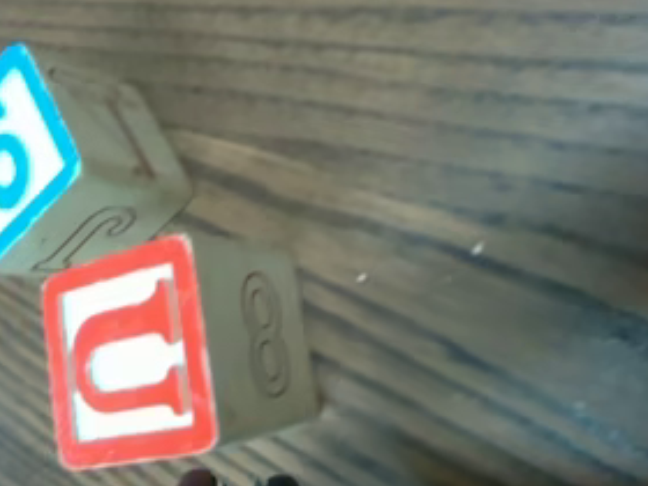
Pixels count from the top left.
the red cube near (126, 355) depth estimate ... 0.107 metres.
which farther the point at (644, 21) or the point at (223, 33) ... The point at (223, 33).
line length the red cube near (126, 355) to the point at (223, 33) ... 0.067 metres.
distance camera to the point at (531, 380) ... 0.111 metres.
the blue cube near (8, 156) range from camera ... 0.122 metres.
